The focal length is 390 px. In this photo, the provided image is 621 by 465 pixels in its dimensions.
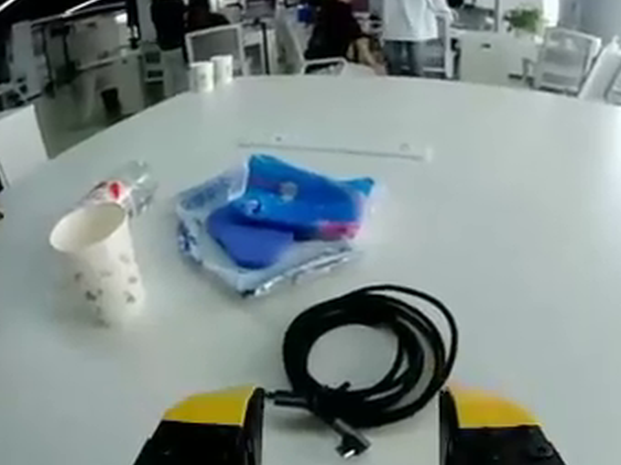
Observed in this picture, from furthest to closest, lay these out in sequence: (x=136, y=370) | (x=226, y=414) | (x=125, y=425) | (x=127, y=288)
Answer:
(x=127, y=288) > (x=136, y=370) > (x=125, y=425) > (x=226, y=414)

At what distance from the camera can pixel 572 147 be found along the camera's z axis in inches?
21.01

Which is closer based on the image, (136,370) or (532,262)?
(136,370)

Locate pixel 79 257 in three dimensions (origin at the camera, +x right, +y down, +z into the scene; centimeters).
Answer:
(-16.4, 1.8, 23.8)

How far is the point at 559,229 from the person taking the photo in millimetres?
341

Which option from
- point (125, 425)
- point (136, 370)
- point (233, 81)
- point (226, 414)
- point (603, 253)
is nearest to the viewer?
point (226, 414)

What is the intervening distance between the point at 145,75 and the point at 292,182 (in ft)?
13.63

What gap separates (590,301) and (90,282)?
392mm

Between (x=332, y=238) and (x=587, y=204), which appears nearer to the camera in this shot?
(x=332, y=238)

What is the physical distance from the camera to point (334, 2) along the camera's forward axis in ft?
8.40

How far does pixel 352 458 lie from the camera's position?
7.22 inches

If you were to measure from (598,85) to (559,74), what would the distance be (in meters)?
1.45

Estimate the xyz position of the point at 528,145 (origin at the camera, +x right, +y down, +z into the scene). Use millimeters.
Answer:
(347, -140, 539)

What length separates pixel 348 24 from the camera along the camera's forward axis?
2.59 m

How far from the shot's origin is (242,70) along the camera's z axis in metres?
2.82

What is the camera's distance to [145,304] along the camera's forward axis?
0.30 metres

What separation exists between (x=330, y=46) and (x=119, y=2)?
13.672 ft

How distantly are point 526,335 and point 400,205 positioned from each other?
0.21 metres

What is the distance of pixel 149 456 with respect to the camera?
0.07m

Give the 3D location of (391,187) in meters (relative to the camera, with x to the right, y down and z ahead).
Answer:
(0.094, -0.053, 0.444)

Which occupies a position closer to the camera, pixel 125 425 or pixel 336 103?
pixel 125 425

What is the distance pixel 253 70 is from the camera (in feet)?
10.30

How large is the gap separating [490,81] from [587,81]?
5.236 ft
